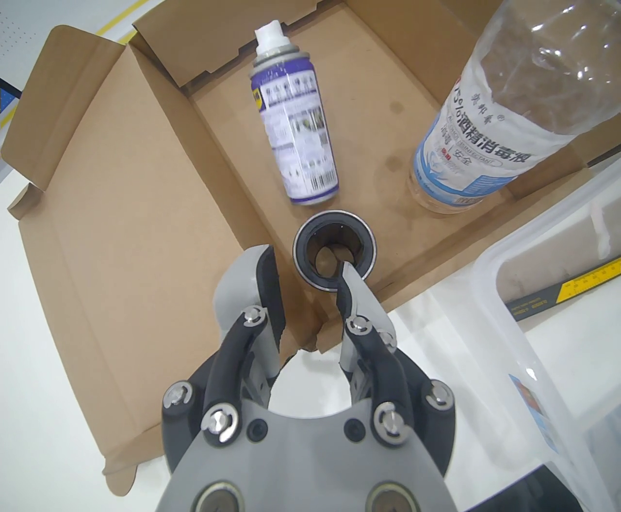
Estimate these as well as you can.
**Question:** need distance the purple spray can @ [296, 131] to the point at [287, 56]
Options: 7.4cm | 4.2cm
**Answer:** 4.2cm

**Question:** Q: distance between the point at [324, 168] and the point at [432, 101]?
Options: 14.3cm | 8.7cm
**Answer:** 14.3cm

**Question:** The purple spray can @ [296, 131]: less than 9cm from camera?
Options: No | Yes
**Answer:** No

**Question:** Estimate how far from the lens the point at [432, 101] is.
Options: 21.1cm | 14.0cm | 6.2cm | 9.3cm
**Answer:** 21.1cm

